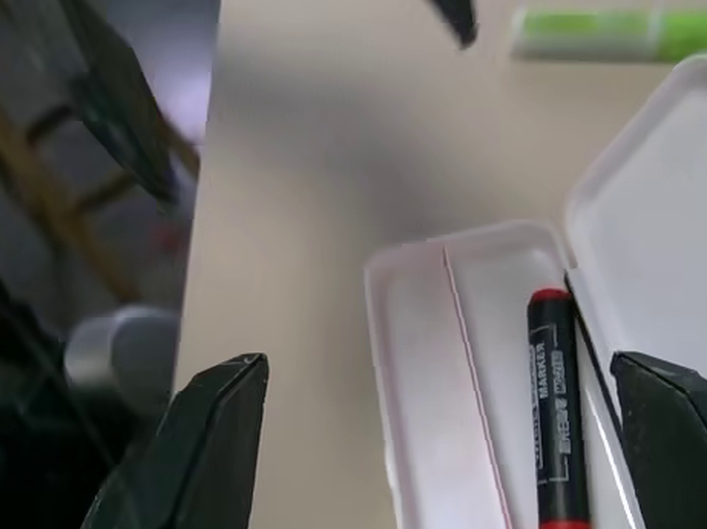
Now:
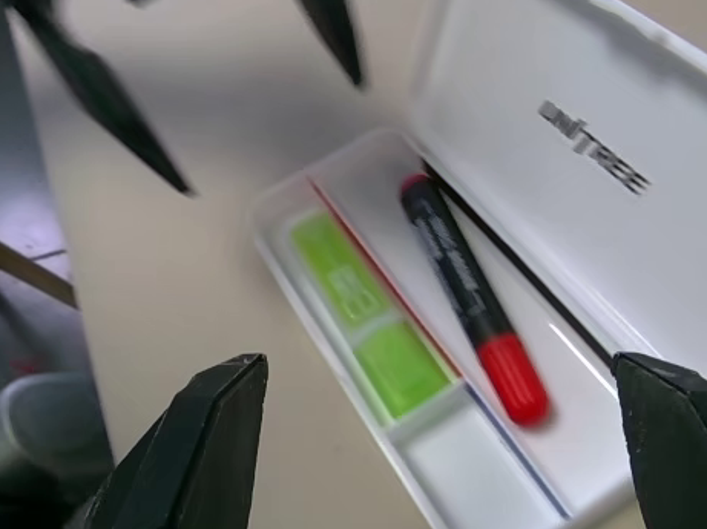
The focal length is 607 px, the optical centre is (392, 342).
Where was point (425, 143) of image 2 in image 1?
[577, 258]
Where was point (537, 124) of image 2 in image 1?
[704, 311]
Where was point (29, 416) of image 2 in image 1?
[130, 346]
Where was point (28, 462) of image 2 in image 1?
[115, 390]
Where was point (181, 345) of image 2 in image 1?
hidden
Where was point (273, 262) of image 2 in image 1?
[377, 329]
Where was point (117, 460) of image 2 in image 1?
hidden
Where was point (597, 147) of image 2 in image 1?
out of view
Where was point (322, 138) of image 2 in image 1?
[475, 203]
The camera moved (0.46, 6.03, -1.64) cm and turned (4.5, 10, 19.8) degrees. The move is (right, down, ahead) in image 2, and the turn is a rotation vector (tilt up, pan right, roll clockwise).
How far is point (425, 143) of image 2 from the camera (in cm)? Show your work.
Match in image 1: (577, 258)
Lens distortion: small
Corrected for the turn = (577, 258) rotated by (-4.5, -10, -19.8) degrees = (437, 270)
Shift in y = 270 - 143 = 127 px
Pixels from centre = 270 - 342 = -72 px
Depth = (focal length * move down - pixels from centre * move ahead) / shift = (607 * 6.03 - (-72) * (-1.64)) / 127 = (3660.21 - 118.08) / 127 = 3542.13 / 127 = 27.9 cm
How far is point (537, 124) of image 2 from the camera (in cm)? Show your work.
Match in image 1: (704, 311)
Lens distortion: small
Corrected for the turn = (704, 311) rotated by (-4.5, -10, -19.8) degrees = (562, 279)
Shift in y = 279 - 124 = 155 px
Pixels from centre = 279 - 342 = -63 px
Depth = (focal length * move down - pixels from centre * move ahead) / shift = (607 * 6.03 - (-63) * (-1.64)) / 155 = (3660.21 - 103.32) / 155 = 3556.89 / 155 = 22.9 cm
